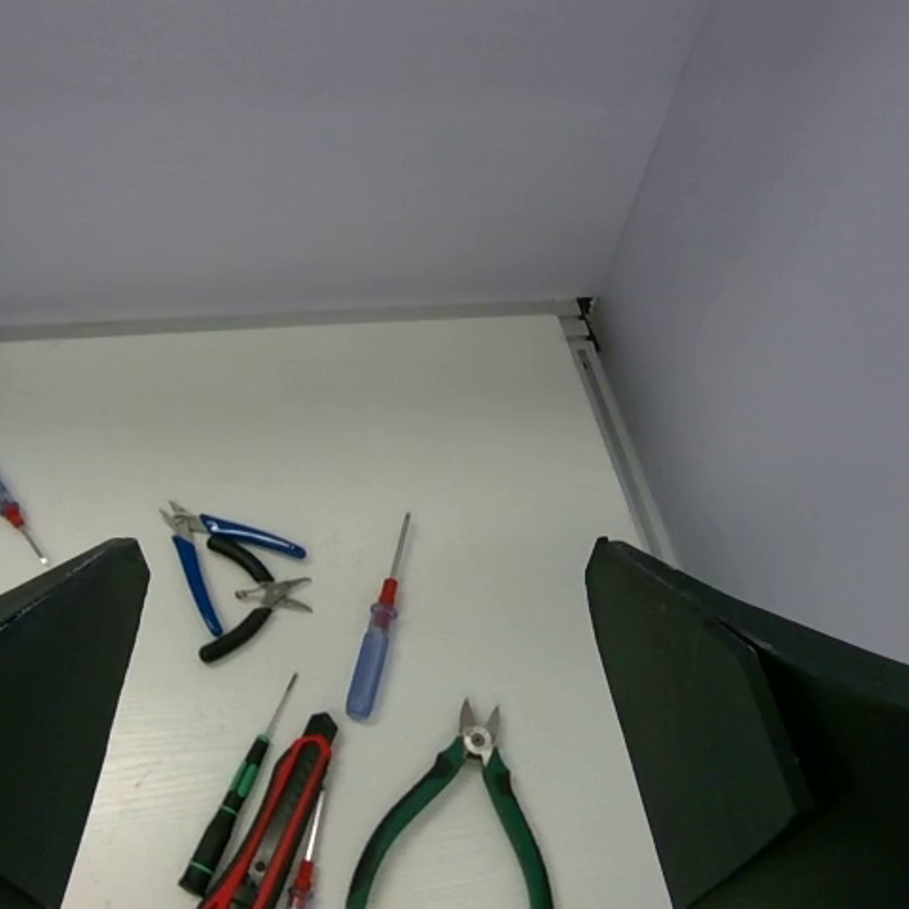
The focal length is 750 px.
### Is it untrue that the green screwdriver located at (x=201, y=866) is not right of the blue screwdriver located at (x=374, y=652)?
no

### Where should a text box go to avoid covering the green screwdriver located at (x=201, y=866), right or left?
right

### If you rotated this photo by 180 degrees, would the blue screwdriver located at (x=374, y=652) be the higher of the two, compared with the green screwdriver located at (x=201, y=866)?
no

